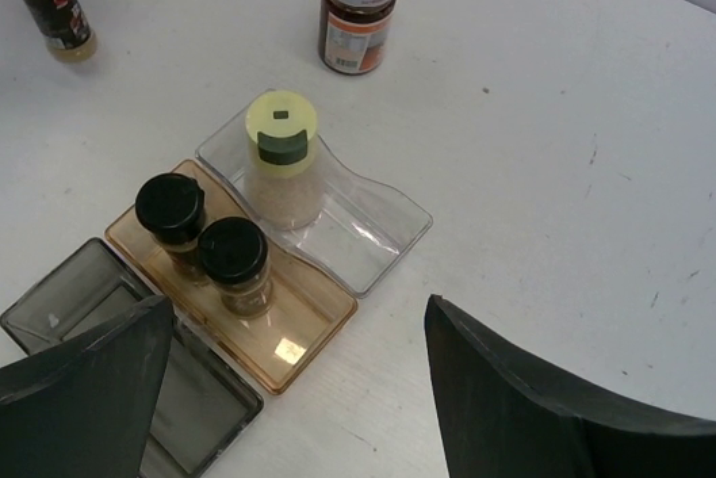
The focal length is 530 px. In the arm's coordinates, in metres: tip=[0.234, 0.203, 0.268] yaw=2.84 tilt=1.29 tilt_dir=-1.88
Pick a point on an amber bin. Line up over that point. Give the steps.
Amber bin: pixel (294, 327)
Where the gripper would land: (299, 410)
Offset right in the image ≈ -0.005 m
Offset up in the image ≈ 0.060 m
Image right, in the arm's axes = (cos(yaw), sin(yaw)) = (cos(2.84), sin(2.84)) = (-0.955, 0.297)
Image up, in the arm's axes = (-sin(yaw), cos(yaw)) = (-0.297, -0.955)
Move = offset right * image right + offset up * image up = -0.005 * (-0.955, 0.297) + 0.060 * (-0.297, -0.955) = (-0.013, -0.059) m
Goal = tip + move = (0.234, 0.203) + (-0.013, -0.059) = (0.221, 0.144) m
Distance to move = sqrt((-0.013)^2 + (-0.059)^2) = 0.060 m
Lined up before the move (within 0.02 m)? 0.060 >= 0.02, so no
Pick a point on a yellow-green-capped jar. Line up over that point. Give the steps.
Yellow-green-capped jar: pixel (280, 137)
Where the gripper would land: (299, 410)
Offset right in the image ≈ -0.015 m
Offset up in the image ≈ 0.151 m
Image right, in the arm's axes = (cos(yaw), sin(yaw)) = (cos(2.84), sin(2.84)) = (-0.955, 0.297)
Image up, in the arm's axes = (-sin(yaw), cos(yaw)) = (-0.297, -0.955)
Move = offset right * image right + offset up * image up = -0.015 * (-0.955, 0.297) + 0.151 * (-0.297, -0.955) = (-0.031, -0.149) m
Goal = tip + move = (0.234, 0.203) + (-0.031, -0.149) = (0.203, 0.054) m
Distance to move = sqrt((-0.031)^2 + (-0.149)^2) = 0.152 m
Lined up before the move (within 0.02 m)? 0.152 >= 0.02, so no
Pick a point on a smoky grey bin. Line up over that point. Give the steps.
Smoky grey bin: pixel (192, 406)
Where the gripper would land: (299, 410)
Offset right in the image ≈ -0.077 m
Offset up in the image ≈ 0.001 m
Image right, in the arm's axes = (cos(yaw), sin(yaw)) = (cos(2.84), sin(2.84)) = (-0.955, 0.297)
Image up, in the arm's axes = (-sin(yaw), cos(yaw)) = (-0.297, -0.955)
Move = offset right * image right + offset up * image up = -0.077 * (-0.955, 0.297) + 0.001 * (-0.297, -0.955) = (0.073, -0.024) m
Goal = tip + move = (0.234, 0.203) + (0.073, -0.024) = (0.307, 0.179) m
Distance to move = sqrt(0.073^2 + (-0.024)^2) = 0.077 m
Lined up before the move (within 0.02 m)? 0.077 >= 0.02, so no
